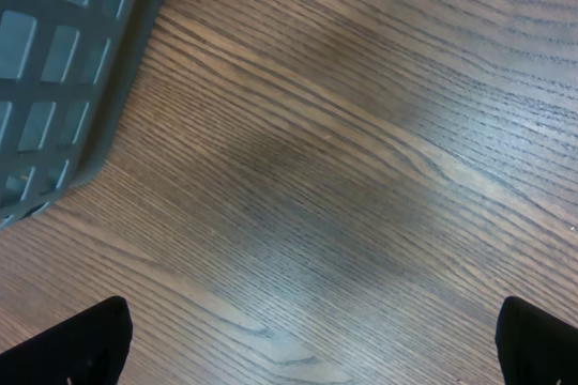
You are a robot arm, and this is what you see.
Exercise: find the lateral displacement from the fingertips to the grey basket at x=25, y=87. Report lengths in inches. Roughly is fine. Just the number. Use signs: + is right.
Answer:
-5
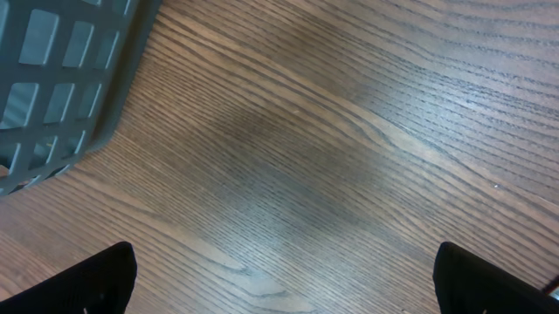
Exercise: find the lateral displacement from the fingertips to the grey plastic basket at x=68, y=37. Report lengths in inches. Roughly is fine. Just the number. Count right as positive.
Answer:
-4
